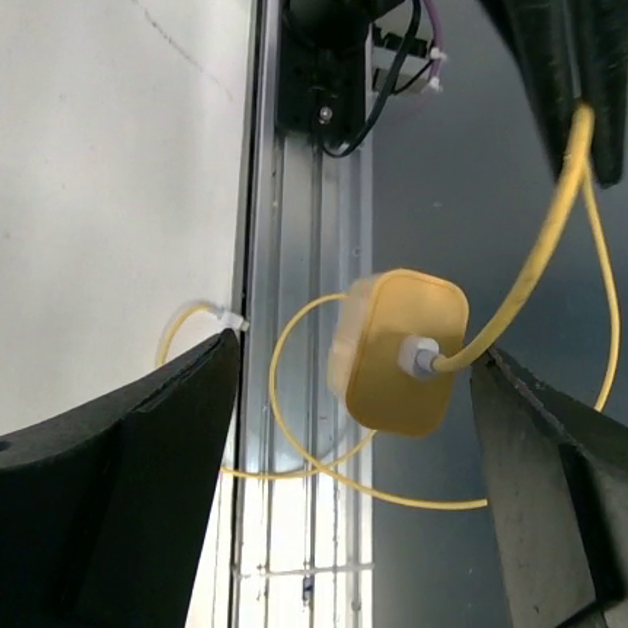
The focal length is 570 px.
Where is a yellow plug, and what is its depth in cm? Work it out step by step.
Pixel: (402, 303)
Endpoints: (376, 428), (415, 271)
Apparent span = √((415 − 376)² + (428 − 271)²) = 162 px
Actual span ≈ 4.0 cm
Depth = focal length × actual span ÷ apparent span = 570 × 4.0 ÷ 162 = 14.1 cm
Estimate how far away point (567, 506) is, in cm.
7.4
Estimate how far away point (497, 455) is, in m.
0.115
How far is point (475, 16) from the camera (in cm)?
52.7
